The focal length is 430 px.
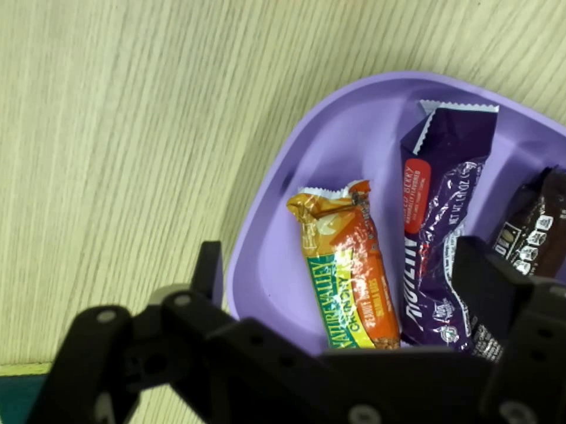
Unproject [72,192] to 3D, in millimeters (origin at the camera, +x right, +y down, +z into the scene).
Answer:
(-126, -11, 250)

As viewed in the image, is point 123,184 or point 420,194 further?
point 123,184

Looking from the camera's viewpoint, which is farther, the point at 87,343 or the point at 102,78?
the point at 102,78

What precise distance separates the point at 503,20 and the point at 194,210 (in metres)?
0.188

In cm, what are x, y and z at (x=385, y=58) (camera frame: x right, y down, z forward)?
(5.2, -7.8, 22.1)

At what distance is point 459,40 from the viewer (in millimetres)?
218

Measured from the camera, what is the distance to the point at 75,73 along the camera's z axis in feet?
0.740

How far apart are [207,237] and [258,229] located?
0.121 feet

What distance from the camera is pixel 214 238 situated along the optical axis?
259 mm

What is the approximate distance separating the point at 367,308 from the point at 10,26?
9.57 inches

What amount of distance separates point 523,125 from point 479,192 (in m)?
0.044

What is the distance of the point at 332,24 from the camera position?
0.216 m

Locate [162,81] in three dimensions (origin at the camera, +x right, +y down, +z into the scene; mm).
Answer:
(-65, -70, 226)

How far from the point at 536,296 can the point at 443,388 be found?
45 mm

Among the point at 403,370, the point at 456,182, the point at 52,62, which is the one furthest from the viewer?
the point at 52,62

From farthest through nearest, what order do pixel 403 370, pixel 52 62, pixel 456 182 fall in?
pixel 52 62 → pixel 456 182 → pixel 403 370

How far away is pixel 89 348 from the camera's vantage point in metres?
0.092

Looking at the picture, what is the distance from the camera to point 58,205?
253 mm

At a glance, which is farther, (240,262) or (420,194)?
(240,262)

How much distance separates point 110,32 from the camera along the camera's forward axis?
0.218 m

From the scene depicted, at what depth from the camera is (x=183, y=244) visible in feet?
0.858

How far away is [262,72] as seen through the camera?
0.225 m
